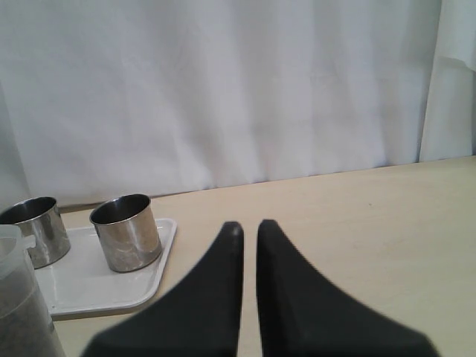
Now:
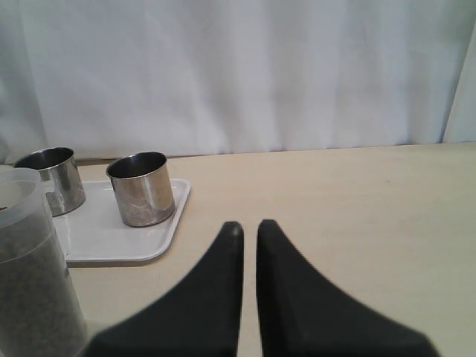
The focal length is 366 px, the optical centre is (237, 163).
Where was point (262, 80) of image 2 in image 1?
[240, 115]
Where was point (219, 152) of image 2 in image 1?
[203, 188]
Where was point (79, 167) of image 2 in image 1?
[62, 215]
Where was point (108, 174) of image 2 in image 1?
[91, 221]
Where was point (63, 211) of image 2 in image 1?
[48, 262]
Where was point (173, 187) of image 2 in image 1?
[159, 227]
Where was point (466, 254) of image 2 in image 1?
[451, 272]
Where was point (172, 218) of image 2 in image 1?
[159, 260]
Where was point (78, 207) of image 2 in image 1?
[63, 256]
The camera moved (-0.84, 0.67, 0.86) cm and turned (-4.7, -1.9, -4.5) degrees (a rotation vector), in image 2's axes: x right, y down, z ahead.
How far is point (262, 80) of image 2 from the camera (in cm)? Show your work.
In image 1: (240, 115)
Lens distortion: small
Corrected for the turn = (240, 115) rotated by (4.7, 1.9, 4.5) degrees = (257, 85)
Shift in x = 257 - 262 = -5 px, too small to triangulate
Depth by eye: about 66.1 cm
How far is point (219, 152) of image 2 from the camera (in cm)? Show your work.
In image 1: (203, 188)
Lens distortion: small
Corrected for the turn = (203, 188) rotated by (4.7, 1.9, 4.5) degrees = (215, 156)
Shift in x = 215 - 219 = -4 px, too small to triangulate
Depth by eye: about 72.7 cm
